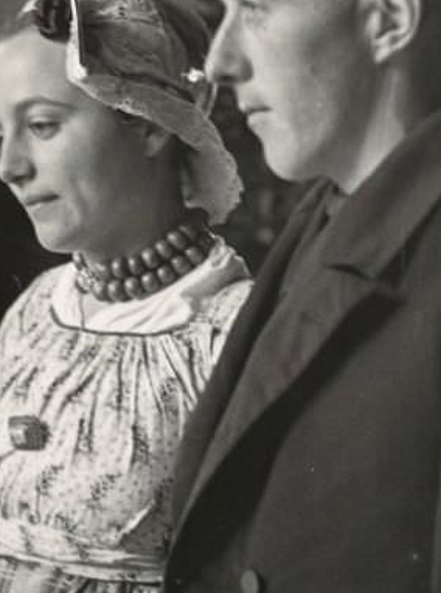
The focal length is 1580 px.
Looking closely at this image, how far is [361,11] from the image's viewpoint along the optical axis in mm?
1267

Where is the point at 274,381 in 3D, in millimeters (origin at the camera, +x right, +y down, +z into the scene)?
(43, 68, 1270)

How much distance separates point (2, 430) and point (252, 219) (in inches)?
11.4

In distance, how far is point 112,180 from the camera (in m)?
1.35

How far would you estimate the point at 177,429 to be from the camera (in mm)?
1314

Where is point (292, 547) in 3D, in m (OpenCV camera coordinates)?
(0.06, 0.20, 1.26)

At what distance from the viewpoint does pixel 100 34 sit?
1.35m

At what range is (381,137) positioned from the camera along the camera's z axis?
129cm

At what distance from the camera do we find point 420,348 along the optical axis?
124 centimetres

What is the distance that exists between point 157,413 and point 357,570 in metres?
0.22

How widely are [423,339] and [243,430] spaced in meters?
0.16

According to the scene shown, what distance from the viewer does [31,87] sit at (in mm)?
1356

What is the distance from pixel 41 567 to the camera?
1.34 m

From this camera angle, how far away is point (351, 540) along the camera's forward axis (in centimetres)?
124

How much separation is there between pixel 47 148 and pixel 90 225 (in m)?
0.08

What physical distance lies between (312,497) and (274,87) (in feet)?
1.10

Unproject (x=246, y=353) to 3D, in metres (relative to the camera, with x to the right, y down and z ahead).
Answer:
(0.02, 0.05, 1.31)

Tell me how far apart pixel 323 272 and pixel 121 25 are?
0.28 metres
